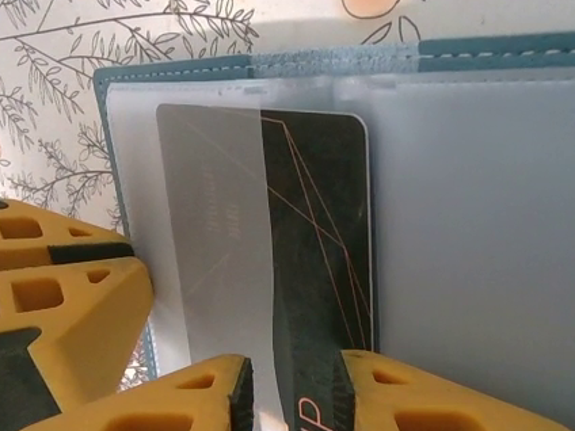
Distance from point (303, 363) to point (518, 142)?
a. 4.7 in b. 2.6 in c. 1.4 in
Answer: b. 2.6 in
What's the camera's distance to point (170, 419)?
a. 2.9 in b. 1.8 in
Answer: a. 2.9 in
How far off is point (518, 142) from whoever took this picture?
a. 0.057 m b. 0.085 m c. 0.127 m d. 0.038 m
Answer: b. 0.085 m
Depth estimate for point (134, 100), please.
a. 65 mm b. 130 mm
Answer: b. 130 mm
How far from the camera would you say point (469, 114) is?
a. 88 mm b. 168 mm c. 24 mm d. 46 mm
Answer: a. 88 mm
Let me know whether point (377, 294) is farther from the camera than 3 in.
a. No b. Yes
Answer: b. Yes
